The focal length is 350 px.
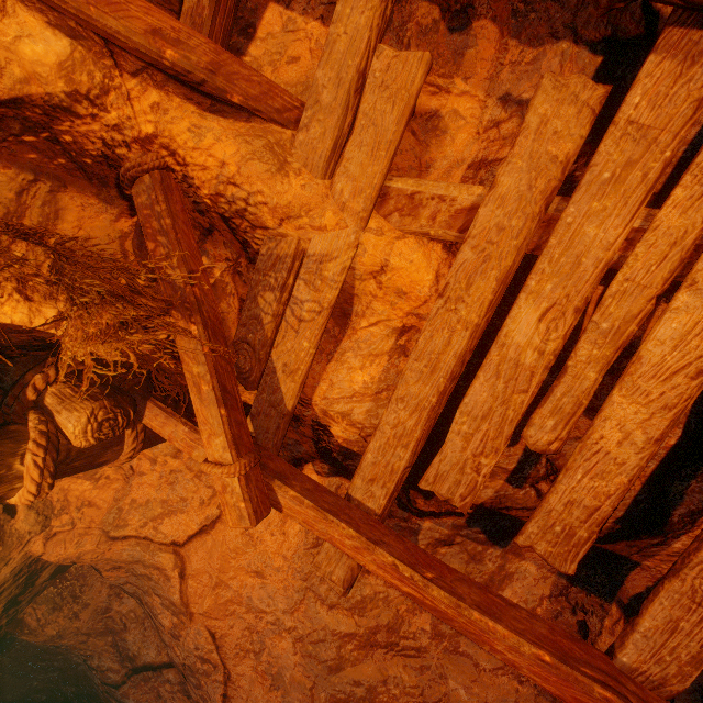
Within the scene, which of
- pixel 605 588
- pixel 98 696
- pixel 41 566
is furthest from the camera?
pixel 98 696

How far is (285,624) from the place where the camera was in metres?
2.52

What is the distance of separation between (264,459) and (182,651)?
223 centimetres

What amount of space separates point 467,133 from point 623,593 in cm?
276

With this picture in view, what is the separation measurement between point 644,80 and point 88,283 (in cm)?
242

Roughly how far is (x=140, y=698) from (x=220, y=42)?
200 inches

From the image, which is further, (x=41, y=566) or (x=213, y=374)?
(x=41, y=566)

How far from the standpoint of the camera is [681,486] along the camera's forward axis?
1780 mm

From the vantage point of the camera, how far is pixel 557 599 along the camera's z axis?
214 centimetres

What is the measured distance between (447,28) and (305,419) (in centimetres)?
213

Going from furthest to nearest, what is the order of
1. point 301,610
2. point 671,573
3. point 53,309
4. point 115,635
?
1. point 115,635
2. point 301,610
3. point 53,309
4. point 671,573

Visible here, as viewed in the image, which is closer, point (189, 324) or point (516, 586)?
point (189, 324)

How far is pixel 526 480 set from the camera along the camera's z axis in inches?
75.0

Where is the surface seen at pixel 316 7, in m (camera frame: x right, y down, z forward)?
(-0.18, -1.80, 1.84)

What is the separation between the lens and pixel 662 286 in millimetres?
1324

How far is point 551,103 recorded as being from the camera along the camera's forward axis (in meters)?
1.36

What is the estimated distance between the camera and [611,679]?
1.44 metres

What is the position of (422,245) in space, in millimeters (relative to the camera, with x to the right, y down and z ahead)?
(346, -517, 1716)

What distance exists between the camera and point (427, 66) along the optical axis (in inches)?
59.7

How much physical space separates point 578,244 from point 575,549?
1299 mm

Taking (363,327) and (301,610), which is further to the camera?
(301,610)

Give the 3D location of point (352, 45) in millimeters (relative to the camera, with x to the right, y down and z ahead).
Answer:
(2, -1392, 1600)

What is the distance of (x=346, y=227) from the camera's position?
1.71 m
